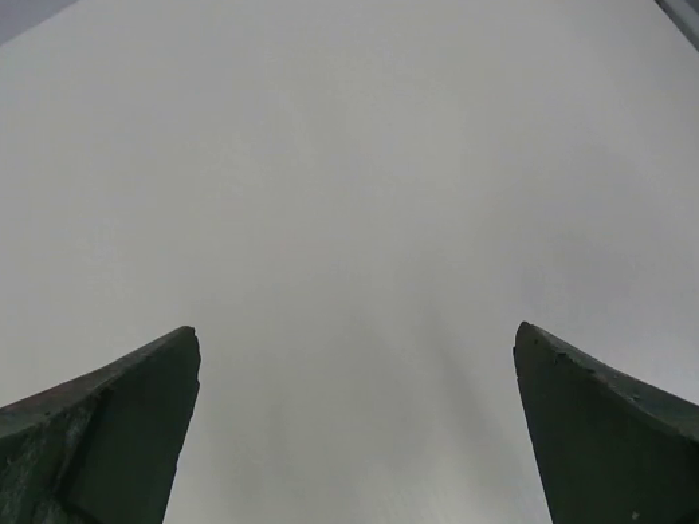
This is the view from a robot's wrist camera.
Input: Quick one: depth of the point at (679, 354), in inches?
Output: 10.2 in
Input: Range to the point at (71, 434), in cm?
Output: 8.4 cm
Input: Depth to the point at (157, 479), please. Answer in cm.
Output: 11.8 cm
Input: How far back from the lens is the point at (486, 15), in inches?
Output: 14.0 in
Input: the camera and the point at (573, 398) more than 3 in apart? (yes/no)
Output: yes
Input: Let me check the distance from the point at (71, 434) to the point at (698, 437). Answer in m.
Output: 0.095 m
